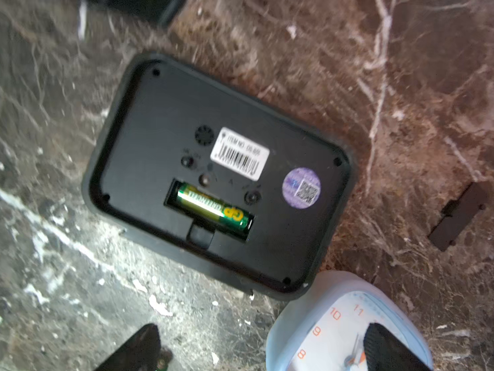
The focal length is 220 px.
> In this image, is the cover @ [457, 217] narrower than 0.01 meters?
no
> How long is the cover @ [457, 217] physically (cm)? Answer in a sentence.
The span of the cover @ [457, 217] along its longest direction is 6.4 centimeters.
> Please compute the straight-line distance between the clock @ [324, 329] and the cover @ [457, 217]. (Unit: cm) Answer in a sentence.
A straight line from the clock @ [324, 329] to the cover @ [457, 217] would be 13.7 centimeters long.
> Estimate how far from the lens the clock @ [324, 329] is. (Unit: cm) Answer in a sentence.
The distance from the camera to the clock @ [324, 329] is 14.4 centimeters.
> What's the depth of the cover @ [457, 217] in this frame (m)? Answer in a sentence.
The depth of the cover @ [457, 217] is 0.177 meters.
